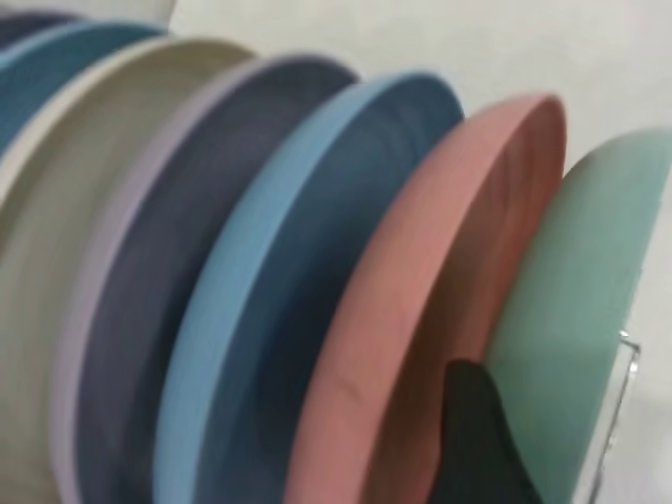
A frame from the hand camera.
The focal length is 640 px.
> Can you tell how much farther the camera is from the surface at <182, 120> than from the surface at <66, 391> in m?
0.03 m
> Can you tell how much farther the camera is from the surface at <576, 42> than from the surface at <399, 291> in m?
0.22 m
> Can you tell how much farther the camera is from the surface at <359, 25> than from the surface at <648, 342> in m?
0.08 m
